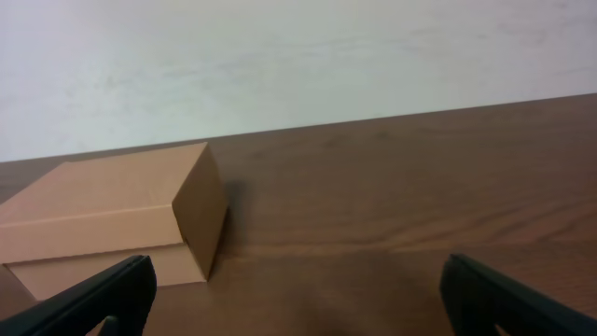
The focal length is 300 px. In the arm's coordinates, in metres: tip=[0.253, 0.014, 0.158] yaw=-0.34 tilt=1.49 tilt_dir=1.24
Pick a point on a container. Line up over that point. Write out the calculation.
Container: at (111, 219)
Going straight down, the gripper lands: below the picture
Gap right in the picture ~ -0.174 m
Gap up in the picture ~ 0.139 m
Picture right, in the arm's axes = (cos(yaw), sin(yaw)) = (cos(-0.34), sin(-0.34)) = (0.943, -0.333)
Picture up, in the arm's axes = (-sin(yaw), cos(yaw)) = (0.333, 0.943)
Move = gap right * picture right + gap up * picture up = -0.174 * (0.943, -0.333) + 0.139 * (0.333, 0.943) = (-0.118, 0.189) m
Target = tip + move = (0.253, 0.014) + (-0.118, 0.189) = (0.135, 0.203) m
Length of the move = sqrt((-0.118)**2 + 0.189**2) = 0.223 m
Lined up to begin with (within 0.02 m)? 0.223 >= 0.02, so no
